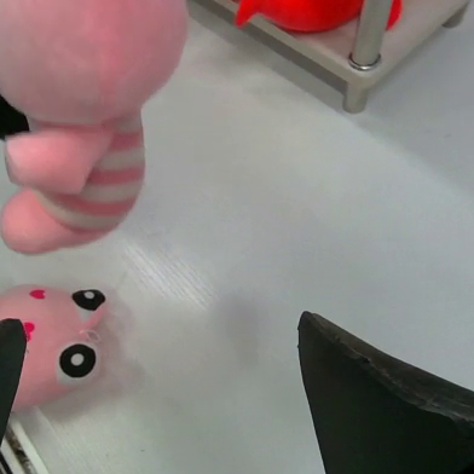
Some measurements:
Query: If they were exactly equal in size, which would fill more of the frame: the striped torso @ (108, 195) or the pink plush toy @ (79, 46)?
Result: The pink plush toy.
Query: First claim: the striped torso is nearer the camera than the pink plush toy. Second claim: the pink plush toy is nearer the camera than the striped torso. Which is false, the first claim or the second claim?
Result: The first claim.
